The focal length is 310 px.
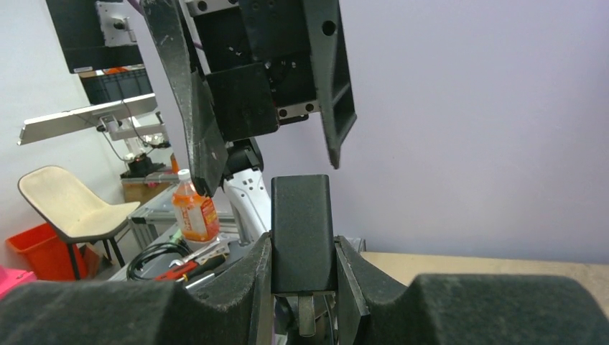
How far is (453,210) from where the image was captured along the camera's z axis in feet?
2.184

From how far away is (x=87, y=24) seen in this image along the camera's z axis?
2.757ft

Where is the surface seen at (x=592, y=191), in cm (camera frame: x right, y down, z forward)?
(52.4, 2.7, 57.3)

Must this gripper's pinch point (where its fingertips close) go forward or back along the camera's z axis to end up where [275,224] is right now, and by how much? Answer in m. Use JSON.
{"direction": "back", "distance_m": 0.021}

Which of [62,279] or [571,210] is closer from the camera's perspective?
[571,210]

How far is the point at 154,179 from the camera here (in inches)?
61.87

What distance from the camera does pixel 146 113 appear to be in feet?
3.989

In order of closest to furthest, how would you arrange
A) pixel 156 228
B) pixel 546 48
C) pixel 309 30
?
pixel 309 30
pixel 546 48
pixel 156 228

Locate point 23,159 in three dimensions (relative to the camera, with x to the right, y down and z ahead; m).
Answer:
(-2.062, -0.122, 2.215)

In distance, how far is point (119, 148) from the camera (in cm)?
162.0

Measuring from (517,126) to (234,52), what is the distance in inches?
22.03

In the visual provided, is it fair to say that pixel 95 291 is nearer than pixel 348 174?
Yes

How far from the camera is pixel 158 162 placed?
167.8 cm

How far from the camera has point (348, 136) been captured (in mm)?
669

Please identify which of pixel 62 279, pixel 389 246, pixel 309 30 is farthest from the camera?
pixel 62 279

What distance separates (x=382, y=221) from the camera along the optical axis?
72.8 cm

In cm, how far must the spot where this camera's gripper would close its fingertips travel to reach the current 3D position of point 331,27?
11.5

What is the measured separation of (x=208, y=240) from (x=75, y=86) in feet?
8.264

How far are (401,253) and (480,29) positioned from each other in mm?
491

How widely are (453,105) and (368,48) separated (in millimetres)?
193

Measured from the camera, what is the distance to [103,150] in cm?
272.7

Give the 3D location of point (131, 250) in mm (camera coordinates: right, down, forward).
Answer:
(-1358, 556, 2345)

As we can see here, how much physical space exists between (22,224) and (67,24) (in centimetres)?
214.1

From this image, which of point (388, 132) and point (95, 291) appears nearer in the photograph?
point (95, 291)

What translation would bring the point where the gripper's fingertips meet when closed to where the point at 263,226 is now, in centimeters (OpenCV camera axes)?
(-7.2, 5.2, 34.3)

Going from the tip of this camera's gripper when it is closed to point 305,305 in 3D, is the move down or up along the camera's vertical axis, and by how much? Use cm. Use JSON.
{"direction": "down", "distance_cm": 2.3}

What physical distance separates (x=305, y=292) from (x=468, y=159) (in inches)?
23.40
